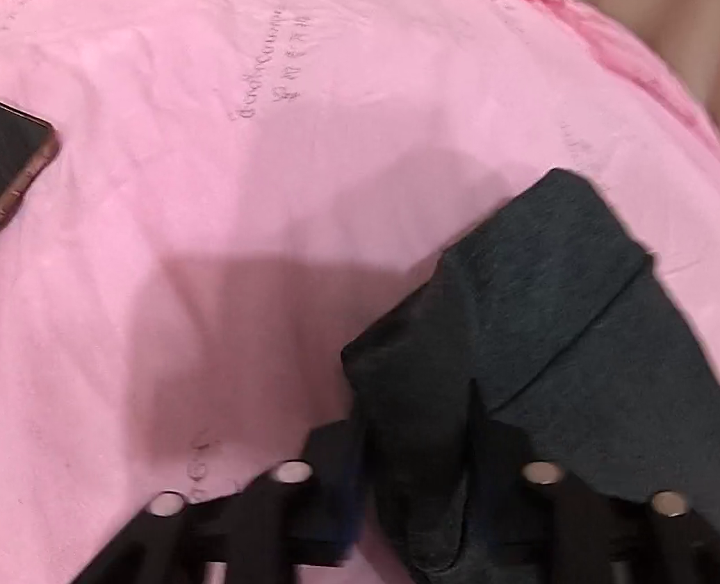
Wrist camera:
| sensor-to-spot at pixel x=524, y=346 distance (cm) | 14 |
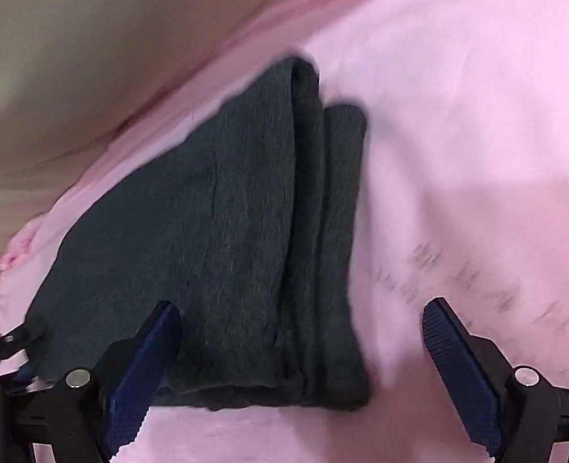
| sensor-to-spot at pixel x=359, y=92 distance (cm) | 19 |
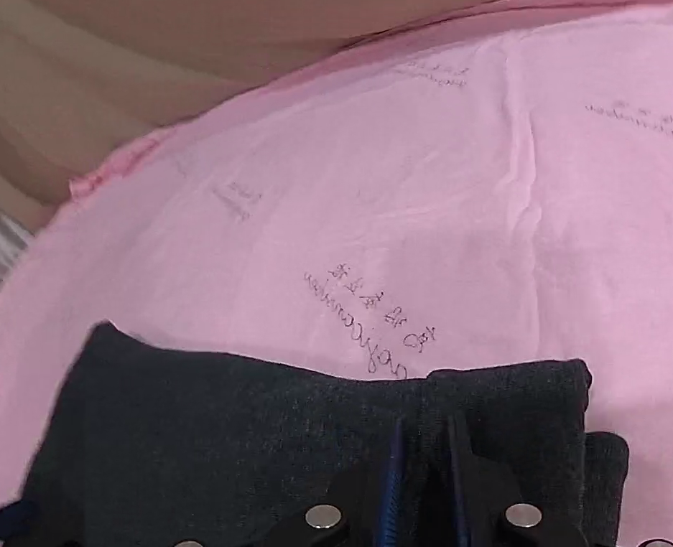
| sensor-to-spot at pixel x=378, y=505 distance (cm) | 8 |
